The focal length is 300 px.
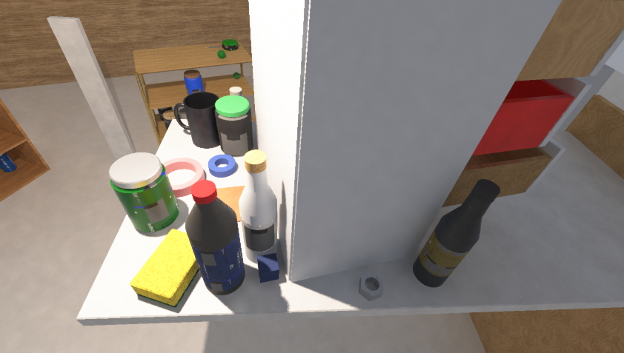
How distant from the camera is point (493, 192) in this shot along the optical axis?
1.302 feet

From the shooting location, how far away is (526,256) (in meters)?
0.608

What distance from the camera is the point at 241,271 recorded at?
0.500 m

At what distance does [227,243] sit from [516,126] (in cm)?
43.3

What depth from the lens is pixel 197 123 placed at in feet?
2.350

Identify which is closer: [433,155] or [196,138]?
[433,155]

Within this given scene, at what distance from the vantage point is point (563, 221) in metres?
0.686

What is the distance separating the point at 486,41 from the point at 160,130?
1.743m

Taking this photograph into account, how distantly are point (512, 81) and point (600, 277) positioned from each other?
0.521 meters

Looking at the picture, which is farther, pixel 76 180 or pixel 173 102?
pixel 76 180

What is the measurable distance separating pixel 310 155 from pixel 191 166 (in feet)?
1.505

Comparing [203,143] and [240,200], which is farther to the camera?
[203,143]

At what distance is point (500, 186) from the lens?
52.0 centimetres

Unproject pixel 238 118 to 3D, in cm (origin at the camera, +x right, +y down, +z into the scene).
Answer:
(-16.8, -13.1, 68.1)

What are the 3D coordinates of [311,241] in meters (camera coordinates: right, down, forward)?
(-0.001, 0.099, 0.454)

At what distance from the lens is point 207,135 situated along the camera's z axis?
0.743 metres

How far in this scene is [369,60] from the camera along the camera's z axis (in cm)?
27.0
